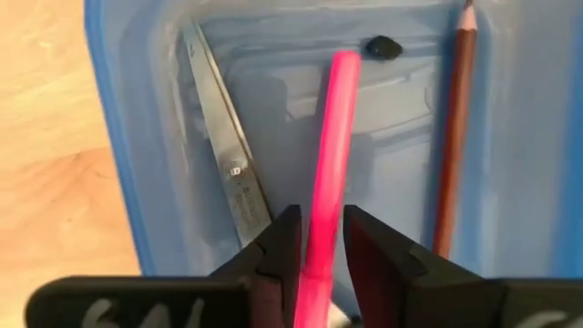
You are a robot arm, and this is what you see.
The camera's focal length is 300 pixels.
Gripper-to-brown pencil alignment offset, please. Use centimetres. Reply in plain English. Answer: 5.0 cm right and 2.6 cm up.
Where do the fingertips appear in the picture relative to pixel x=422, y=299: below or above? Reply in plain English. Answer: In the picture, the fingertips are above pixel x=422, y=299.
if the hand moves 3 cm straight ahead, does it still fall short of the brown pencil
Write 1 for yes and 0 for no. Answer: 0
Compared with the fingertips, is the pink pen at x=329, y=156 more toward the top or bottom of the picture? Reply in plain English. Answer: The pink pen at x=329, y=156 is nearer the top of the picture than the fingertips.
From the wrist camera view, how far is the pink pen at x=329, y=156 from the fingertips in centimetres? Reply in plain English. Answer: Distance is 2.3 cm.
